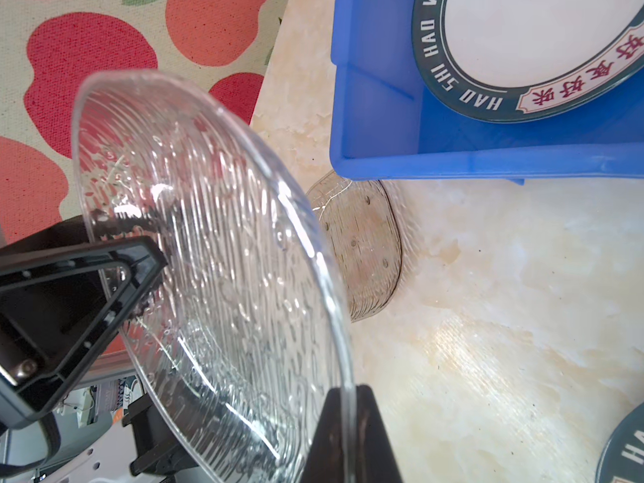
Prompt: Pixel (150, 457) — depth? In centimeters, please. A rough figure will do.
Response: Roughly 35 centimeters.

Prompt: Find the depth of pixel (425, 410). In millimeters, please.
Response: Roughly 293 millimeters.

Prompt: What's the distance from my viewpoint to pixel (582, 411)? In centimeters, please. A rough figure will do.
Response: Roughly 21 centimeters.

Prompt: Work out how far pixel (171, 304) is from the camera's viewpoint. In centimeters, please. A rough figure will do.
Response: Roughly 18 centimeters.

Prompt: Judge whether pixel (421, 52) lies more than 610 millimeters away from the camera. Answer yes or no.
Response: No.

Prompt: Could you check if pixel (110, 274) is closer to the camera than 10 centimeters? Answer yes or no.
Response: No.

